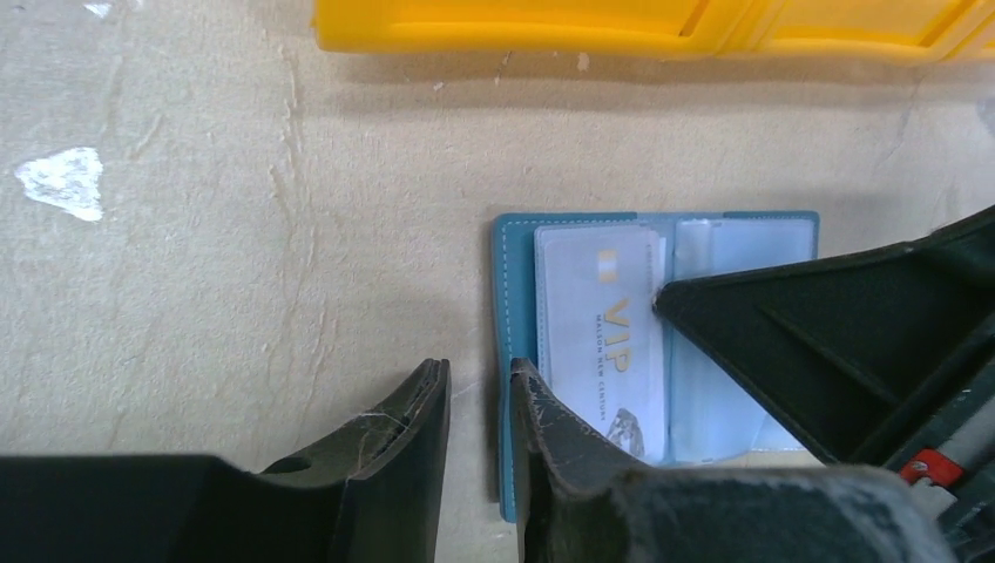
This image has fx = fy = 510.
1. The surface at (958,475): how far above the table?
4 inches.
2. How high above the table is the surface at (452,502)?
0 inches.
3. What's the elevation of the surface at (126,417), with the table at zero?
0 inches.
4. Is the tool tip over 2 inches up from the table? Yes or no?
No.
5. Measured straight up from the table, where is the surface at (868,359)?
3 inches.
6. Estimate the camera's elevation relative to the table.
6 inches.
